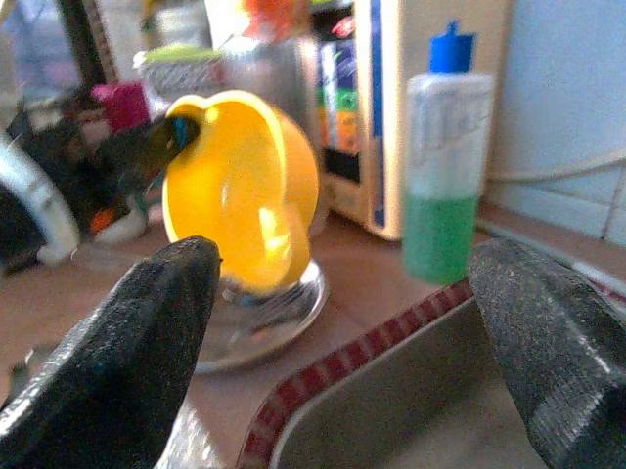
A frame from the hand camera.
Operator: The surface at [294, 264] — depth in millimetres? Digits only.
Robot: 215
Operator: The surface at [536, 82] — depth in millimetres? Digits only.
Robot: 396
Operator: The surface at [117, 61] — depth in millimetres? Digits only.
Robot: 826
